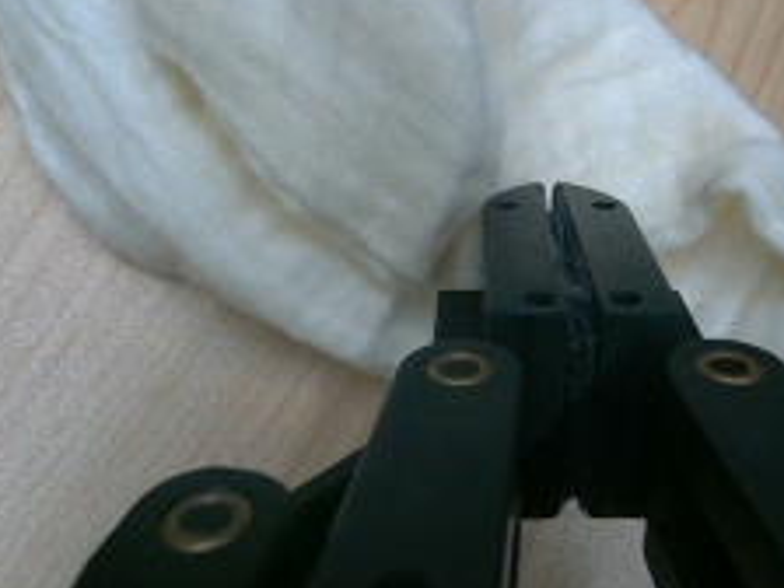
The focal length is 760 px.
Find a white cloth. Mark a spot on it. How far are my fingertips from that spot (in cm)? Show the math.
Where the fingertips would meet: pixel (561, 276), depth ≈ 11.2 cm
White cloth: pixel (327, 43), depth ≈ 7.8 cm
Forward = object depth − fingertip depth = 7.8 − 11.2 = -3.4 cm
Right of the fingertips ≈ -2.7 cm
Down from the fingertips ≈ -2.4 cm
Straight-line distance = √(forward² + right² + down²) = √((-3.4)² + (-2.7)² + (-2.4)²) = 5.0 cm
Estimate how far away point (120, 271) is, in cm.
10.5
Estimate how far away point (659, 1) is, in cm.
13.4
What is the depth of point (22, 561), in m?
0.092
